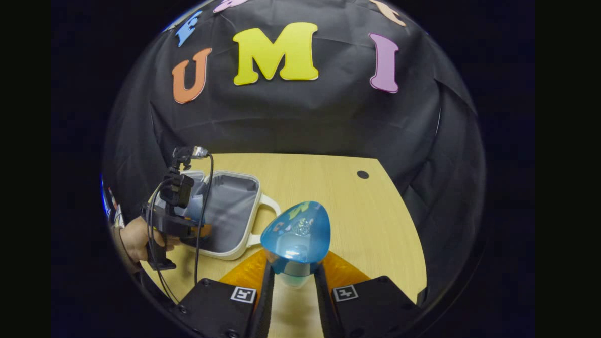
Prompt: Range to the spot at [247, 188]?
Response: 53.1 cm

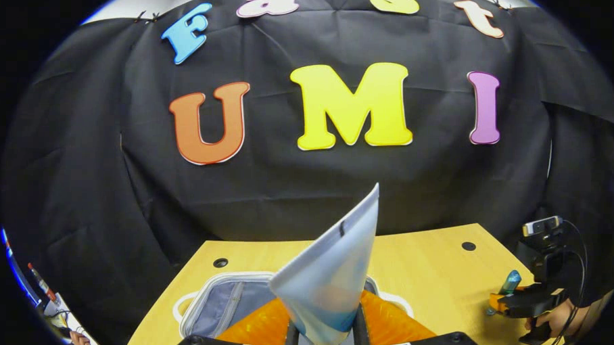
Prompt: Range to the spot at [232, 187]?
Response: 67.5 cm

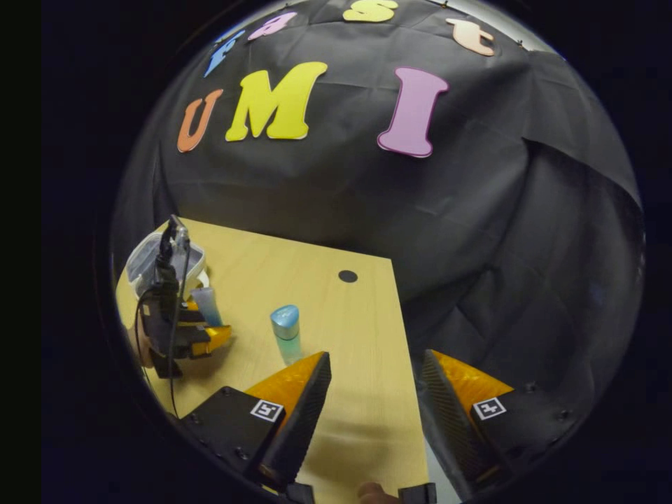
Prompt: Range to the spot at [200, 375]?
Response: 30.9 cm

